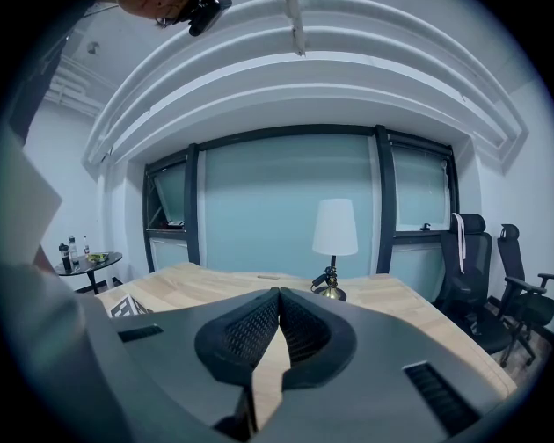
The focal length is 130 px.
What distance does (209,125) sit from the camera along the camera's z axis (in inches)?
33.48

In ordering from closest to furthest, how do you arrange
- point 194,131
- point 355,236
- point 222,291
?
point 355,236
point 222,291
point 194,131

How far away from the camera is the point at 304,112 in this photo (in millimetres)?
764

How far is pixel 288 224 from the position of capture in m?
1.040

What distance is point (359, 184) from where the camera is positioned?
0.915 m

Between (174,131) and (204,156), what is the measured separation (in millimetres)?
376

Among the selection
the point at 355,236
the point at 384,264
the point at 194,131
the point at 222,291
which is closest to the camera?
the point at 355,236

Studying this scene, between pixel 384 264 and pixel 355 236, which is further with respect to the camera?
pixel 384 264

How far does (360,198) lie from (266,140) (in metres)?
0.913

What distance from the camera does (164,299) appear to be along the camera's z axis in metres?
0.416

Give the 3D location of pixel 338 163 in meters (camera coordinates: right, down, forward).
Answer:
(0.486, -0.454, 0.939)

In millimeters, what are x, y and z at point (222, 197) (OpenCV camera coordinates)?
(-492, -221, 1149)

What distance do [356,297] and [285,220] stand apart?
2.371ft

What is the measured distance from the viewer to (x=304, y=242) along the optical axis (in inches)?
40.23

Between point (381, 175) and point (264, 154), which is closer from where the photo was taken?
point (381, 175)

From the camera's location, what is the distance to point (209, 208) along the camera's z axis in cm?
118.7

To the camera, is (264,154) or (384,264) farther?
(264,154)

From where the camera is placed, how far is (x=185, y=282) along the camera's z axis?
576 millimetres

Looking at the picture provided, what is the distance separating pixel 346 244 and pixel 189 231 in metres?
1.298

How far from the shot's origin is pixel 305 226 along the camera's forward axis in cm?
101.5

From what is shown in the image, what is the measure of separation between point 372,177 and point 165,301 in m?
1.470

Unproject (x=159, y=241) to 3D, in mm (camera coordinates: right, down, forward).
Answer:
(-1444, 240, 1312)

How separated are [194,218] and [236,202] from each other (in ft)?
1.534
